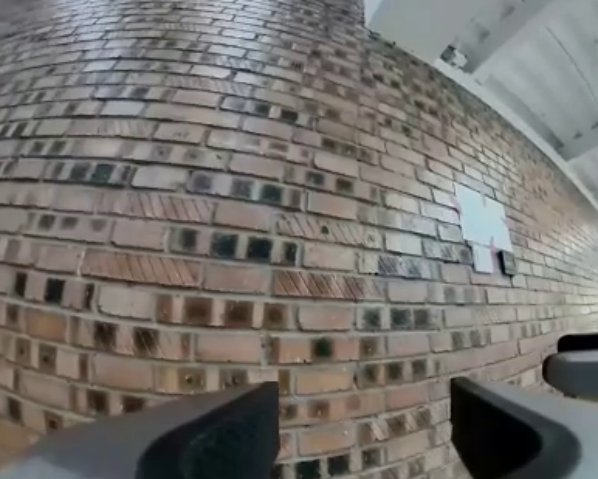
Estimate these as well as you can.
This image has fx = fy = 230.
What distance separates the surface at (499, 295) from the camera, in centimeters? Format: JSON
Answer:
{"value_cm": 55.0}
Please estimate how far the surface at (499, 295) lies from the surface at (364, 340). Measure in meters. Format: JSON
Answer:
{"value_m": 0.514}
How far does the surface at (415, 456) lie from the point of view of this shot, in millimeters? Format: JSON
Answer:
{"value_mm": 349}
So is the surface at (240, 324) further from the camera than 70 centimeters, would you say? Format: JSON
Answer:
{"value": false}
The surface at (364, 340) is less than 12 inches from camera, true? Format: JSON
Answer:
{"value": false}
